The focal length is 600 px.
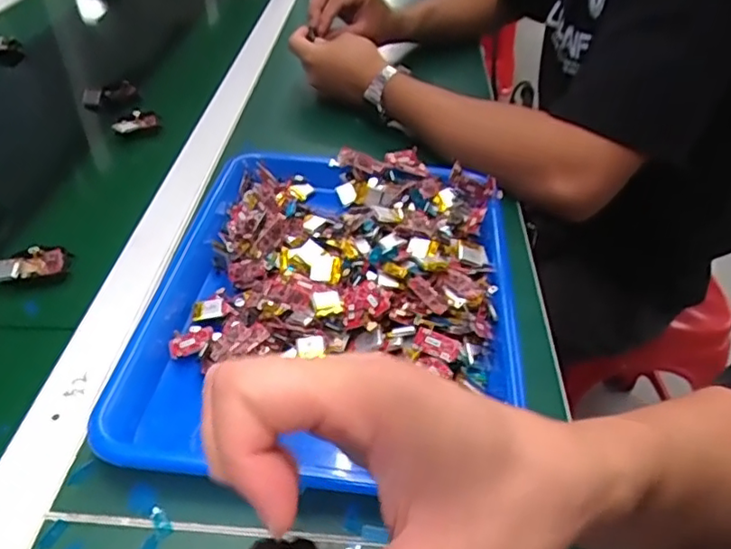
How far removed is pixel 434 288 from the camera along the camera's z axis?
41.5cm

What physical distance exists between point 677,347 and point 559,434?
771 mm

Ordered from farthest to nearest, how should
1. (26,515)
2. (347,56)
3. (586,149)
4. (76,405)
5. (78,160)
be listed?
(78,160) > (347,56) > (586,149) > (76,405) > (26,515)

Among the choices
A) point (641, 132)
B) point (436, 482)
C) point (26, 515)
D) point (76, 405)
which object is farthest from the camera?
point (641, 132)

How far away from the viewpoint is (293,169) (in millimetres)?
551

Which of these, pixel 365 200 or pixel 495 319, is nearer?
pixel 495 319

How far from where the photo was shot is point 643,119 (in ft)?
1.839

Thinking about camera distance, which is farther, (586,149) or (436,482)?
(586,149)

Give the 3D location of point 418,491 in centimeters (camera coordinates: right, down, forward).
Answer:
(1.5, 6.1, 16.8)

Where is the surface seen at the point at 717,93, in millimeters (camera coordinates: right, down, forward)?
(340, -175, 579)

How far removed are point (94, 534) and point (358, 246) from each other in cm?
25.5

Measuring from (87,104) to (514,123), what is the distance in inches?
19.00

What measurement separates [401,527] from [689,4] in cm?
45.6

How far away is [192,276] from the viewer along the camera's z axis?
17.95 inches

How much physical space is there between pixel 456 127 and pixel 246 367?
464mm

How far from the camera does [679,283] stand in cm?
76.9

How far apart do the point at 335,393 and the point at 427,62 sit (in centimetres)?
78.5

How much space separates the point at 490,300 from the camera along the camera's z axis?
1.343ft

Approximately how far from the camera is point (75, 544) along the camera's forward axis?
0.311 m

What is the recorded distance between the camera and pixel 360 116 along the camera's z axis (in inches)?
26.49

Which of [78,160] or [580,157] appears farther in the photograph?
[78,160]

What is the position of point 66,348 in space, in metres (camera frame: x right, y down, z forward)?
(-0.205, 0.050, 0.409)

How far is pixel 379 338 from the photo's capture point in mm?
390
